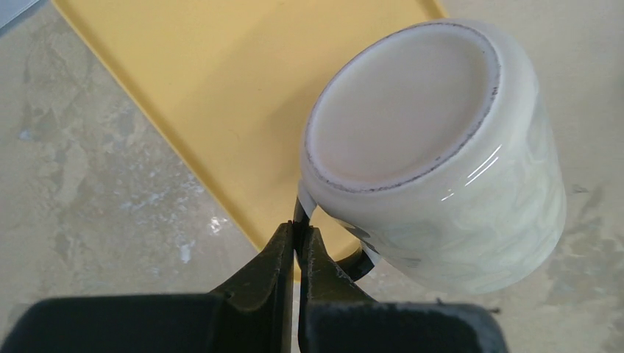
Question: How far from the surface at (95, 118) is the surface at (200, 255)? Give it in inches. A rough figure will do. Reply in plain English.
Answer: Straight-line distance, the surface at (200, 255) to the surface at (95, 118): 5 in.

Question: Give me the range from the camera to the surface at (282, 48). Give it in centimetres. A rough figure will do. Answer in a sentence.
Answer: Along the camera's viewing axis, the surface at (282, 48) is 24 cm out.

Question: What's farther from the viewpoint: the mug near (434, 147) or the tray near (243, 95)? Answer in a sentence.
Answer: Measured from the camera, the farther of the mug near (434, 147) and the tray near (243, 95) is the tray.

